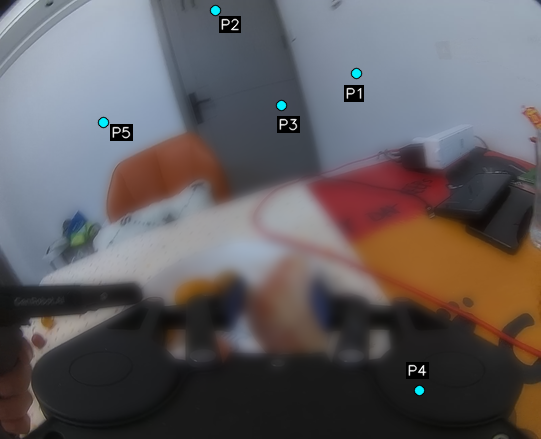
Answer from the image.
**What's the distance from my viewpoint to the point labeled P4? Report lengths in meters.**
0.04 m

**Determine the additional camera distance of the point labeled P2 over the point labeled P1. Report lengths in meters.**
0.35 m

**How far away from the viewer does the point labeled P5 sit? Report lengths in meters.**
1.45 m

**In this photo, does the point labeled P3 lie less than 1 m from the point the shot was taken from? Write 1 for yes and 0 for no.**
0

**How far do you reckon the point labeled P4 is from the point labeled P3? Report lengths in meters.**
1.88 m

